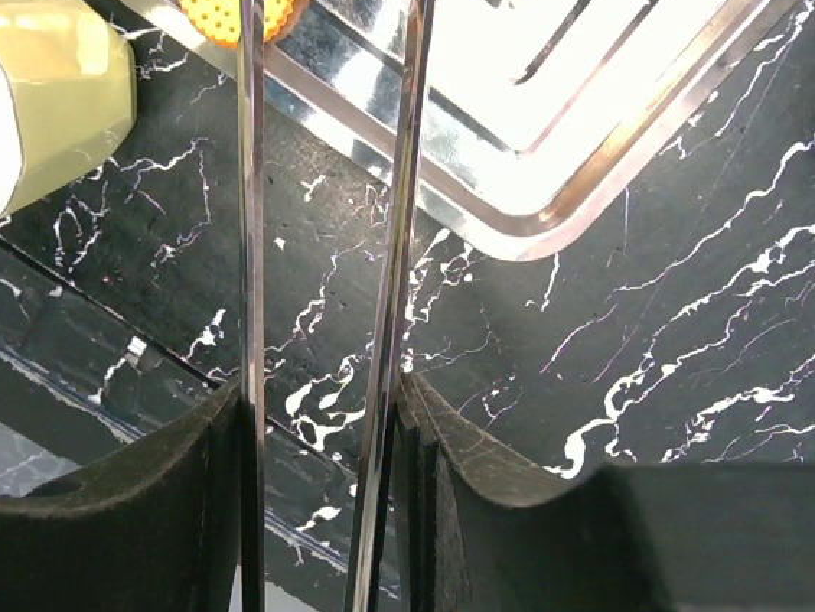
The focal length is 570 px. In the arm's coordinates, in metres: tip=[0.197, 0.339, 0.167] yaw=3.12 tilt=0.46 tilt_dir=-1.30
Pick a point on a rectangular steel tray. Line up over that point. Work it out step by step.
Rectangular steel tray: pixel (570, 71)
Spot straight below the gripper: (372, 224)
Error right in the image ≈ 0.083 m
Error up in the image ≈ 0.073 m
Image right, in the arm's axes = (cos(yaw), sin(yaw)) = (cos(3.12), sin(3.12)) = (-1.000, 0.022)
Image up, in the arm's axes = (-sin(yaw), cos(yaw)) = (-0.022, -1.000)
Move = error right · image right + error up · image up = 0.083 · (-1.000, 0.022) + 0.073 · (-0.022, -1.000) = (-0.085, -0.071) m
Target = tip + move = (0.197, 0.339) + (-0.085, -0.071) = (0.112, 0.268) m
Length of the move = √((-0.085)² + (-0.071)²) = 0.111 m
Lined up before moving (within 0.02 m)? 0.111 ≥ 0.02, so no
